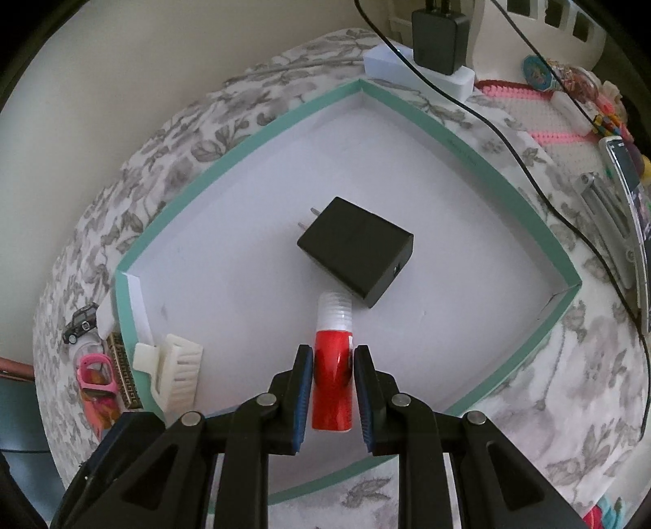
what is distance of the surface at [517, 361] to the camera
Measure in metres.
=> 0.098 m
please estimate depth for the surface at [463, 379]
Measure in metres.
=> 0.123 m
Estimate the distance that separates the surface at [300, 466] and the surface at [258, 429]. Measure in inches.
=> 3.9 in
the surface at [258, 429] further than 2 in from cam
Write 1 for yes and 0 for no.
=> 1
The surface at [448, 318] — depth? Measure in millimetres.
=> 133 mm
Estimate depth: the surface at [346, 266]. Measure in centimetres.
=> 12.4 cm
